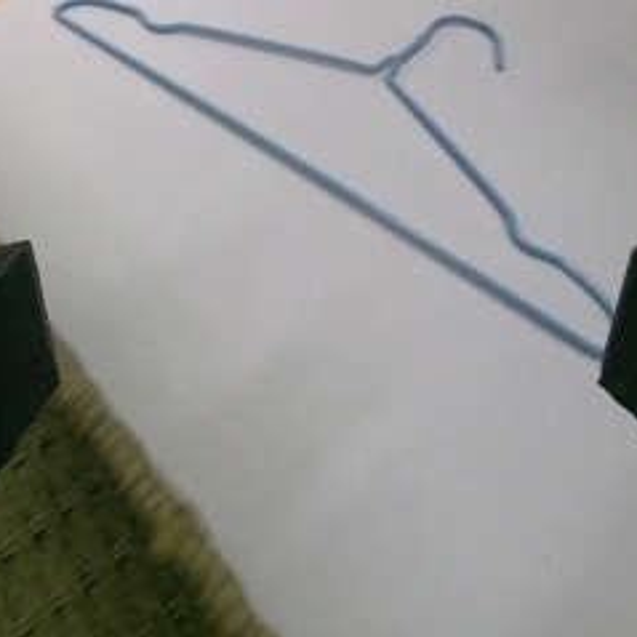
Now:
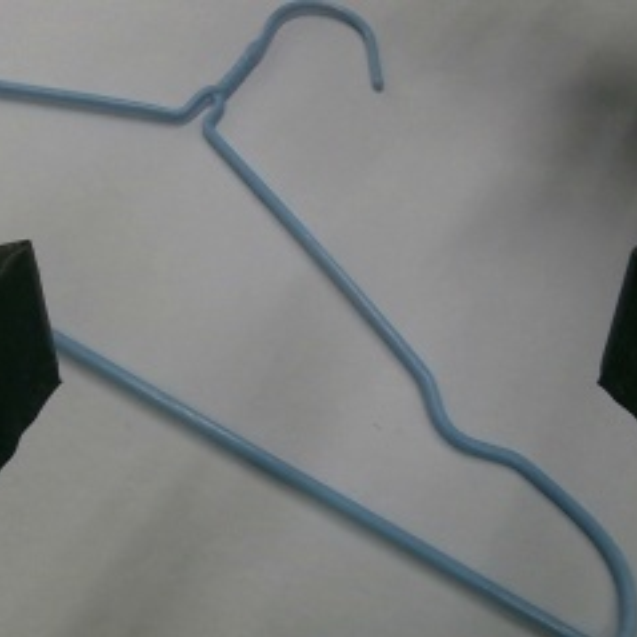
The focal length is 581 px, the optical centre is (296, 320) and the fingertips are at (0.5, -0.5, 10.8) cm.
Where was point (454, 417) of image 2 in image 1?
[527, 234]
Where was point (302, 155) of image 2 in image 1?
[446, 99]
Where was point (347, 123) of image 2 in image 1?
[477, 86]
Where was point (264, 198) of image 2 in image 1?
[420, 116]
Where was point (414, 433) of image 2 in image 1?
[499, 239]
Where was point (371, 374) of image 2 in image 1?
[476, 208]
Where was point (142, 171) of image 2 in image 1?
[349, 95]
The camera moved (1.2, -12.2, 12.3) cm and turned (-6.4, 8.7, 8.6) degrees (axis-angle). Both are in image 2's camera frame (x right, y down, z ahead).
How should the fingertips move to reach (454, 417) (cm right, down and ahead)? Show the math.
Match in image 1: (527, 234)
Lens distortion: small
Without the rotation = (527, 234) rotated by (6.4, -8.7, -8.6) degrees = (415, 145)
Parallax in y = 145 - 417 = -272 px
Pixels from centre = 145 - 320 = -175 px
Depth = (focal length · move down - pixels from centre · move ahead) / parallax = (581 · (-12.2) - (-175) · 12.3) / (-272) = (-7088.2 - (-2152.5)) / (-272) = -4935.7 / (-272) = 18.1 cm
Right of the camera = (x - centre x) · depth / focal length = (454 - 296) · 18.1 / 581 = 4.9 cm
Down from the camera = (y - centre y) · depth / focal length = (417 - 320) · 18.1 / 581 = 3.0 cm
Offset = (right, down, depth) - fingertips = (4.9, 3.0, 18.1) - (0.5, -0.5, 10.8) = (4.4, 3.5, 7.3) cm
Between the fingers? no
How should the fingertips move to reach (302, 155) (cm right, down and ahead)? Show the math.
Match in image 1: (446, 99)
Lens distortion: small
Without the rotation = (446, 99) rotated by (6.4, -8.7, -8.6) degrees = (320, 13)
Parallax in y = 13 - 155 = -142 px
Pixels from centre = 13 - 320 = -307 px
Depth = (focal length · move down - pixels from centre · move ahead) / parallax = (581 · (-12.2) - (-307) · 12.3) / (-142) = (-7088.2 - (-3776.1)) / (-142) = -3312.1 / (-142) = 23.3 cm
Right of the camera = (x - centre x) · depth / focal length = (302 - 296) · 23.3 / 581 = 0.2 cm
Down from the camera = (y - centre y) · depth / focal length = (155 - 320) · 23.3 / 581 = -6.6 cm
Offset = (right, down, depth) - fingertips = (0.2, -6.6, 23.3) - (0.5, -0.5, 10.8) = (-0.3, -6.1, 12.5) cm
Between the fingers? no
